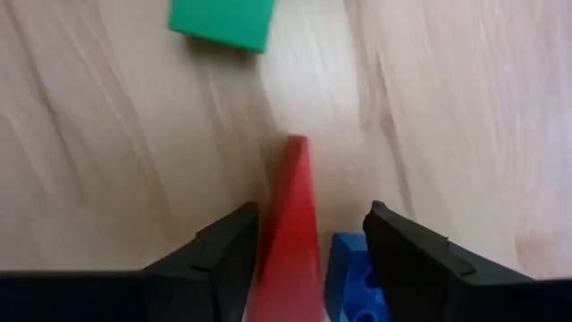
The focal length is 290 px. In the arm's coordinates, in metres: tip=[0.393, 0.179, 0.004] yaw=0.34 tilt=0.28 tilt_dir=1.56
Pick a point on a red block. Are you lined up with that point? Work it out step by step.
Red block: at (290, 233)
Spot straight below the gripper: (311, 207)
Gap right in the picture ≈ -0.010 m
Gap up in the picture ≈ -0.003 m
Picture right, in the arm's axes = (cos(yaw), sin(yaw)) = (cos(0.34), sin(0.34)) = (0.943, 0.333)
Picture up, in the arm's axes = (-sin(yaw), cos(yaw)) = (-0.333, 0.943)
Move = gap right · picture right + gap up · picture up = -0.010 · (0.943, 0.333) + (-0.003) · (-0.333, 0.943) = (-0.008, -0.006) m
New position = tip + move = (0.393, 0.179) + (-0.008, -0.006) = (0.385, 0.173) m
Length of the move = √((-0.008)² + (-0.006)²) = 0.010 m
Lined up (within 0.02 m)? 0.010 < 0.02, so yes
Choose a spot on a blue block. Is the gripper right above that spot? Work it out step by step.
Blue block: at (348, 267)
Spot straight below the gripper: (311, 207)
Gap right in the picture ≈ 0.010 m
Gap up in the picture ≈ -0.017 m
Picture right, in the arm's axes = (cos(yaw), sin(yaw)) = (cos(0.34), sin(0.34)) = (0.943, 0.333)
Picture up, in the arm's axes = (-sin(yaw), cos(yaw)) = (-0.333, 0.943)
Move = gap right · picture right + gap up · picture up = 0.010 · (0.943, 0.333) + (-0.017) · (-0.333, 0.943) = (0.015, -0.013) m
New position = tip + move = (0.393, 0.179) + (0.015, -0.013) = (0.408, 0.166) m
Length of the move = √(0.015² + (-0.013)²) = 0.01985 m
Lined up (within 0.02 m)? 0.01985 < 0.02, so yes
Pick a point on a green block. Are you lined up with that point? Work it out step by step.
Green block: at (223, 21)
Spot straight below the gripper: (311, 207)
Gap right in the picture ≈ -0.031 m
Gap up in the picture ≈ 0.063 m
Picture right, in the arm's axes = (cos(yaw), sin(yaw)) = (cos(0.34), sin(0.34)) = (0.943, 0.333)
Picture up, in the arm's axes = (-sin(yaw), cos(yaw)) = (-0.333, 0.943)
Move = gap right · picture right + gap up · picture up = -0.031 · (0.943, 0.333) + 0.063 · (-0.333, 0.943) = (-0.050, 0.049) m
New position = tip + move = (0.393, 0.179) + (-0.050, 0.049) = (0.343, 0.228) m
Length of the move = √((-0.050)² + 0.049²) = 0.070 m
Lined up (within 0.02 m)? 0.070 ≥ 0.02, so no
